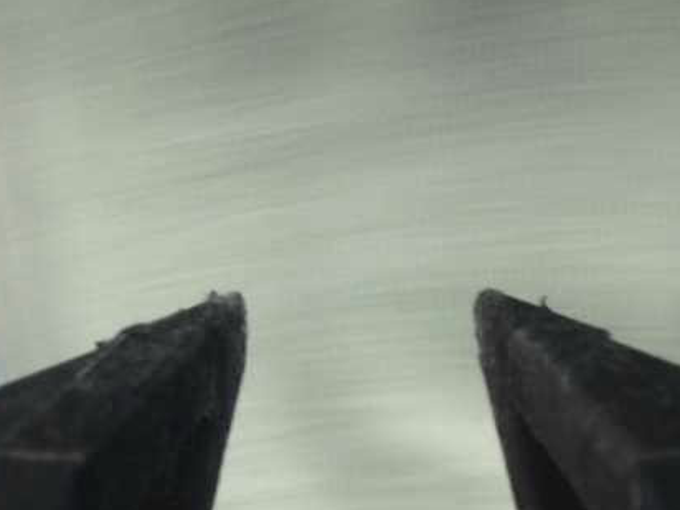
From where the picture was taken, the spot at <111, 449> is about 9.2 cm away.
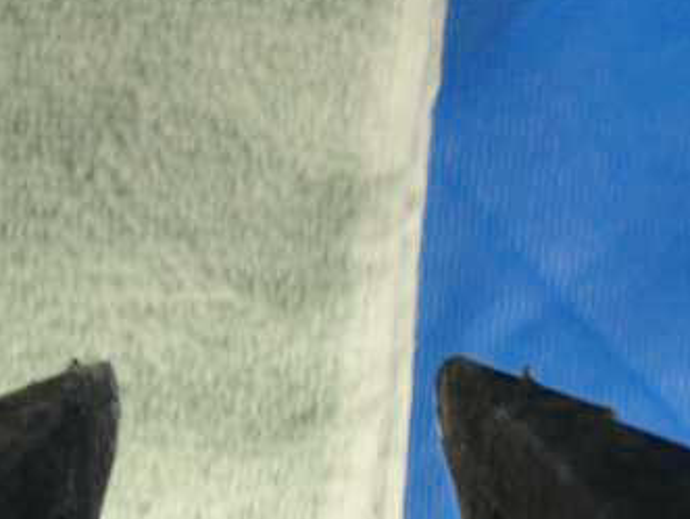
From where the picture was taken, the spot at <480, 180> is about 22.4 cm away.
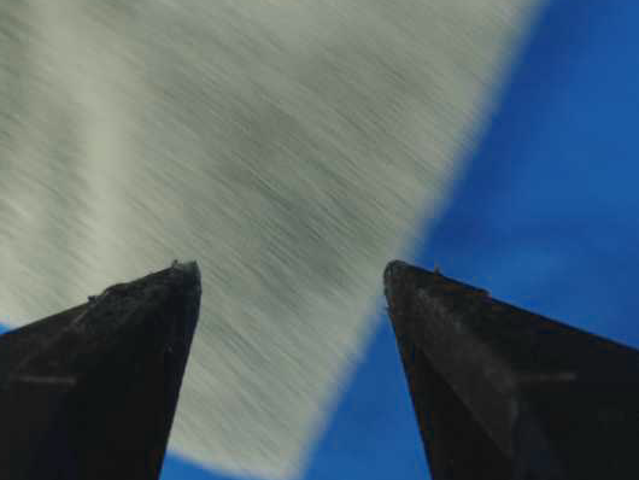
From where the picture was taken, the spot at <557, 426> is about 8.0 cm away.
